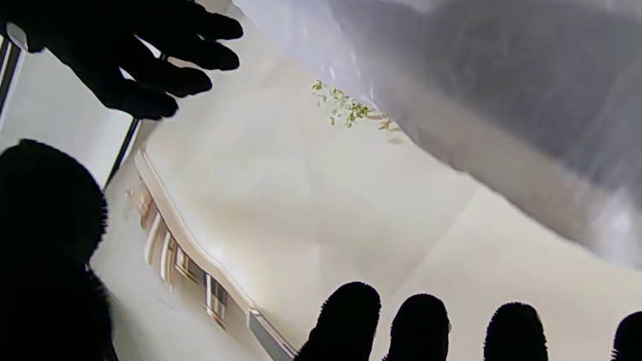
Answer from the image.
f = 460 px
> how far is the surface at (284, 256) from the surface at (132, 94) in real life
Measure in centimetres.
Approximately 36 centimetres
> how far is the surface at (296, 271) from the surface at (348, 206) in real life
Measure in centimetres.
Approximately 12 centimetres
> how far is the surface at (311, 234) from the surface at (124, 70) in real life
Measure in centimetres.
Approximately 34 centimetres
